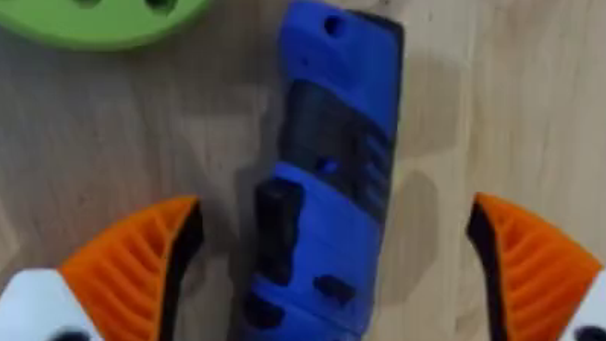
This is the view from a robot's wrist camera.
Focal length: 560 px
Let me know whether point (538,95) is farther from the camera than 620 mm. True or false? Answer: False
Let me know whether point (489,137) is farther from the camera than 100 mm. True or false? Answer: True
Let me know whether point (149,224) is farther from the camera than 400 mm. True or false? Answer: False
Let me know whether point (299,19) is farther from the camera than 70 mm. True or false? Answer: True
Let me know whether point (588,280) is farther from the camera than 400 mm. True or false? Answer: False
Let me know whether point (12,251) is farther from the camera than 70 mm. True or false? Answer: True
